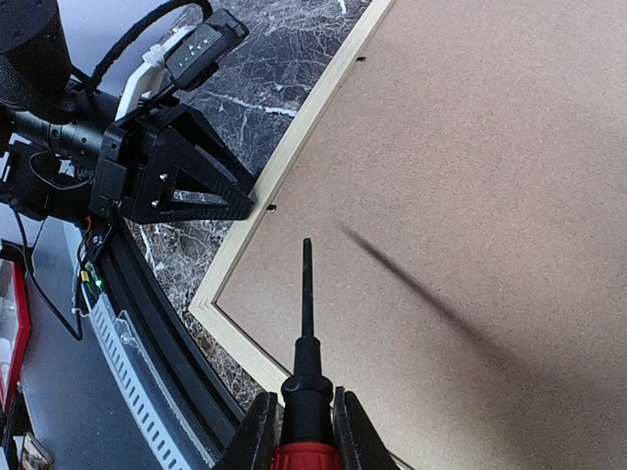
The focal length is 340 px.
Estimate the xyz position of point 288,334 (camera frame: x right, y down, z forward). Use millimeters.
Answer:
(-10, 61, 200)

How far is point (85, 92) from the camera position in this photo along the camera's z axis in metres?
0.182

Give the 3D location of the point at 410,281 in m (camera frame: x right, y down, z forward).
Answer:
(0.057, 0.025, 0.173)

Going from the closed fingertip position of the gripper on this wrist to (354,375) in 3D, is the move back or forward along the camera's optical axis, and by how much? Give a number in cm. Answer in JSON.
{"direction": "forward", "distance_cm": 8.1}

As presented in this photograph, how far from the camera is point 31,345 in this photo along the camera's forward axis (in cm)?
46.3

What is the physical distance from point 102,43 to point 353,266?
592mm

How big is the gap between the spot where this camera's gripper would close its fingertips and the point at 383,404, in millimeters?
89

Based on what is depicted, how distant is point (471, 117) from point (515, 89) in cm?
3.6

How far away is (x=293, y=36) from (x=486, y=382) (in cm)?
33.5

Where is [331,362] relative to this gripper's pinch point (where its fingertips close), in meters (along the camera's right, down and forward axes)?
(0.015, 0.021, 0.089)

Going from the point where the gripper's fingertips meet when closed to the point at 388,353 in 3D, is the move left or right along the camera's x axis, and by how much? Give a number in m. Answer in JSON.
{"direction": "right", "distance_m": 0.045}

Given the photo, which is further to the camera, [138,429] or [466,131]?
[138,429]

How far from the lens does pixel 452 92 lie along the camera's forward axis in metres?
0.186

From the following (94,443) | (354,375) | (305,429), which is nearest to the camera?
(305,429)

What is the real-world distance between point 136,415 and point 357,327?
255mm

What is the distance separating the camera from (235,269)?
23.3 centimetres

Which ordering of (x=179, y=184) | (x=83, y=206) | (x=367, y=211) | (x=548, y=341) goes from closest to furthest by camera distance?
(x=548, y=341) → (x=367, y=211) → (x=179, y=184) → (x=83, y=206)

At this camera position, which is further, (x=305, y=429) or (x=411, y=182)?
(x=411, y=182)

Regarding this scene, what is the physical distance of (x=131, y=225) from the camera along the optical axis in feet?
1.156

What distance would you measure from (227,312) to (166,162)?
0.110m

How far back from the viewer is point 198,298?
0.781 ft

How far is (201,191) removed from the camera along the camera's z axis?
250 millimetres

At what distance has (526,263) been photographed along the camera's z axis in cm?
14.4

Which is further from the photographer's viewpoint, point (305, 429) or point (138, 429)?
point (138, 429)

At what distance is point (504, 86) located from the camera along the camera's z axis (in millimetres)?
169

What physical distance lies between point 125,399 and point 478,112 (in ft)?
1.309

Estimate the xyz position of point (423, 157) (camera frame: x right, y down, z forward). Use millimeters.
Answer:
(70, -46, 186)
